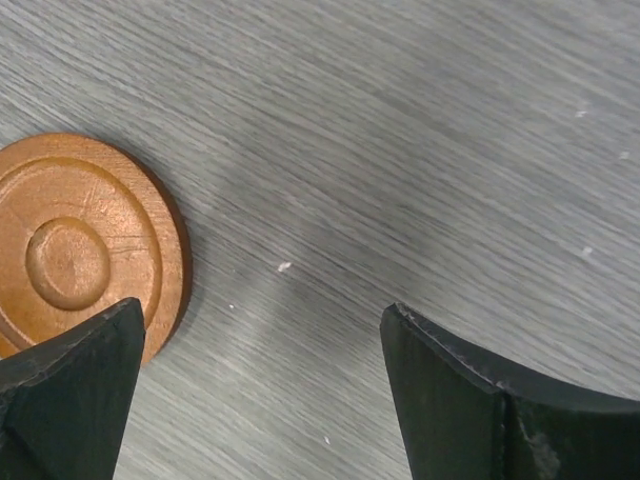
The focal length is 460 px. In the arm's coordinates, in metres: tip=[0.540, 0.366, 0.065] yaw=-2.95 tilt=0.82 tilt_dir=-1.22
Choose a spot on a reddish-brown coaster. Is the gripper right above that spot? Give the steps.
Reddish-brown coaster: at (73, 239)
Where the gripper would land: (278, 295)
Error right in the picture ≈ -0.088 m
Error up in the picture ≈ 0.023 m
Picture right, in the arm's axes = (cos(yaw), sin(yaw)) = (cos(-2.95), sin(-2.95)) = (-0.982, -0.190)
Picture up, in the arm's axes = (-sin(yaw), cos(yaw)) = (0.190, -0.982)
Move = error right * picture right + error up * picture up = -0.088 * (-0.982, -0.190) + 0.023 * (0.190, -0.982) = (0.091, -0.006) m
Goal = tip + move = (0.540, 0.366) + (0.091, -0.006) = (0.631, 0.360) m
Length of the move = sqrt(0.091^2 + (-0.006)^2) = 0.091 m
Lined up (within 0.02 m)? 0.091 >= 0.02, so no
